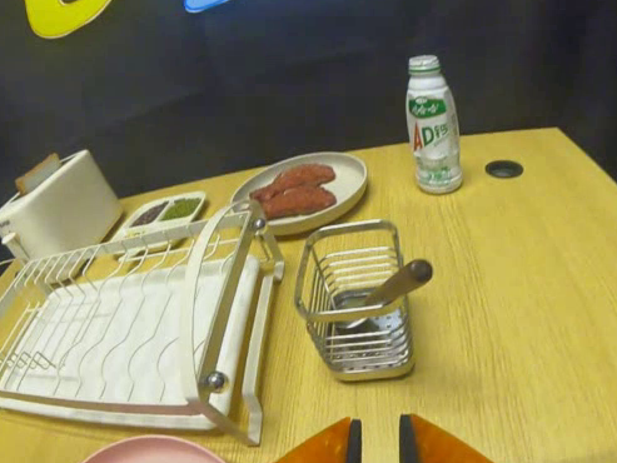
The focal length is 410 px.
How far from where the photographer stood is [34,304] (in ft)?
1.846

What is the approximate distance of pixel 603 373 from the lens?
219 millimetres

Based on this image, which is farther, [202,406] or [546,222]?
[546,222]

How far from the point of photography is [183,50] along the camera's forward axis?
672 mm

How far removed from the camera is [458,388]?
0.257 meters

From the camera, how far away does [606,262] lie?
1.037 feet

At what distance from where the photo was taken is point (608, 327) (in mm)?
253

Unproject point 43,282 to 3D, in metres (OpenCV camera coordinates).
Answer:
(-0.440, 0.081, 0.564)

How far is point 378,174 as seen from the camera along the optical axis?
62.0cm

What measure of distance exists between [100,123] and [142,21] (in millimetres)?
268

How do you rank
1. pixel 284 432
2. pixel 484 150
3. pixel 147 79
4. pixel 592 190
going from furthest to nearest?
pixel 147 79 → pixel 484 150 → pixel 592 190 → pixel 284 432

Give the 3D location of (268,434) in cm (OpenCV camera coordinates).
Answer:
(-3.6, 17.1, 27.1)

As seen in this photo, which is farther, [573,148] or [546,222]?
[573,148]

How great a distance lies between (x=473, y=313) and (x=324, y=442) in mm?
244

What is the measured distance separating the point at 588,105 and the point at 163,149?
84.0 centimetres

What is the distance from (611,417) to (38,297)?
768 millimetres

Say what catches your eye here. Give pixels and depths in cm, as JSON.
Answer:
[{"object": "table", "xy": [566, 348], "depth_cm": 25.3}]

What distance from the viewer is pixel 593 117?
0.606 meters
